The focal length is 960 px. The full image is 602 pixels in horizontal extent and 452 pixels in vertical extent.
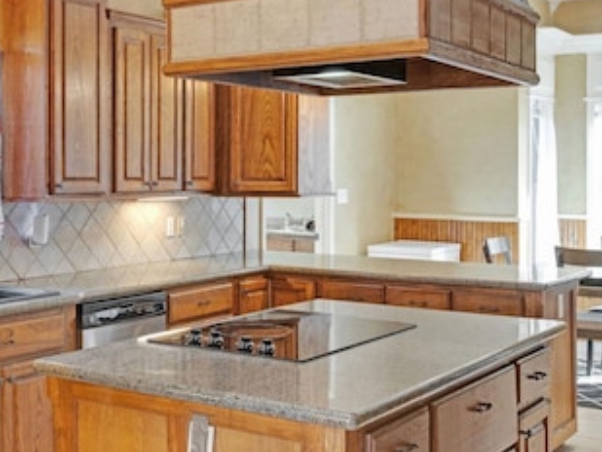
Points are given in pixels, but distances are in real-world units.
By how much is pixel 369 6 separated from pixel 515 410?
1.43m

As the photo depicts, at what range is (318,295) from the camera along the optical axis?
17.1 feet

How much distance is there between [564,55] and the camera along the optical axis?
875cm

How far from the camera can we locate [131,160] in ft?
15.7

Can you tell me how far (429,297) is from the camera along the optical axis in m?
4.92

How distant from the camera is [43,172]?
13.9 ft

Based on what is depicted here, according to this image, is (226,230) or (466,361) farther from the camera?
(226,230)

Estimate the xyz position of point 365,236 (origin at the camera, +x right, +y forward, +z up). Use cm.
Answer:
(52, 804, -8)

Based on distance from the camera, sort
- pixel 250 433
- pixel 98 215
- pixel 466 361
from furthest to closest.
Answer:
pixel 98 215 → pixel 466 361 → pixel 250 433

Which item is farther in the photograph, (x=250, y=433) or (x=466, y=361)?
(x=466, y=361)

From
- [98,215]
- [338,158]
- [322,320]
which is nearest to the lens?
[322,320]

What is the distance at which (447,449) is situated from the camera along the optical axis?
8.56 ft

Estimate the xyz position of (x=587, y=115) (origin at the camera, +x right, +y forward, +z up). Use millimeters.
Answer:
(2488, 8714, 975)

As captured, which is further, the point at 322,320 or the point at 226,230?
the point at 226,230

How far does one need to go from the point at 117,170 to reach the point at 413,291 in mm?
1608

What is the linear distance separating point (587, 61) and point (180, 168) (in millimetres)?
4874

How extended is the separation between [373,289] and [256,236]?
4.61 ft

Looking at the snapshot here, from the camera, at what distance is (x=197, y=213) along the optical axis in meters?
5.70

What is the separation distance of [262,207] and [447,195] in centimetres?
260

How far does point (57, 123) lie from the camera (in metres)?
4.26

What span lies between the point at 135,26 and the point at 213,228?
5.03 ft

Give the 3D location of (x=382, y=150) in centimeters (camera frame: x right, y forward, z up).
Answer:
(69, 835, 65)

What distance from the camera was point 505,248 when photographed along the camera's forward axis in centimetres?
685
